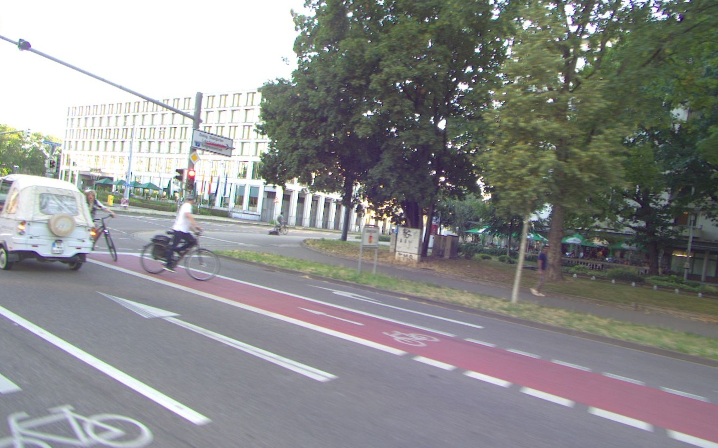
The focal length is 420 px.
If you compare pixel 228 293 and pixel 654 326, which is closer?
pixel 228 293

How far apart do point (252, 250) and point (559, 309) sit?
42.8ft

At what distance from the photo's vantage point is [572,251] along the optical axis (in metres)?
43.1

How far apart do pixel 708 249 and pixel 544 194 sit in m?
42.4

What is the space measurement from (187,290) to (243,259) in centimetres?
690

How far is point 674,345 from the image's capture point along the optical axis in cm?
867

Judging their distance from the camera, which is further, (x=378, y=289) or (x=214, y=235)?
(x=214, y=235)

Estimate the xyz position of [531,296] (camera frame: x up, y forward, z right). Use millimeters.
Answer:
(-2345, 13914, 5768)

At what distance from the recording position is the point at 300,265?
587 inches

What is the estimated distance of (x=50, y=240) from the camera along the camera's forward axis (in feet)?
27.0

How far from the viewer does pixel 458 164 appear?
760 inches

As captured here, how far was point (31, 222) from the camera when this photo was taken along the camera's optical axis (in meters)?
7.94

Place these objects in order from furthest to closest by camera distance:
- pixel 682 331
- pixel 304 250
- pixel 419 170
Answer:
pixel 304 250 → pixel 419 170 → pixel 682 331

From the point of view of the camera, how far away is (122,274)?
927 cm

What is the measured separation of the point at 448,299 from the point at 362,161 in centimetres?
853

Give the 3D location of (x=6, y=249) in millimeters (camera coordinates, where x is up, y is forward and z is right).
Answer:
(-444, 7944, -6371)

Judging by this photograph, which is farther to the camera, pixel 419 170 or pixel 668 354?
pixel 419 170

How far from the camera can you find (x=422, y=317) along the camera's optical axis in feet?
29.1

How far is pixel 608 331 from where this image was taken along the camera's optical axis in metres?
9.41

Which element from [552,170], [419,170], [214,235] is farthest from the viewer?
[214,235]

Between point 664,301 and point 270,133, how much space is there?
18948 mm

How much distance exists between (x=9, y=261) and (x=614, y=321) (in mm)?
13643

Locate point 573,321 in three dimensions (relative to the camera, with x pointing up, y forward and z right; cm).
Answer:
(-229, 1010, 523)
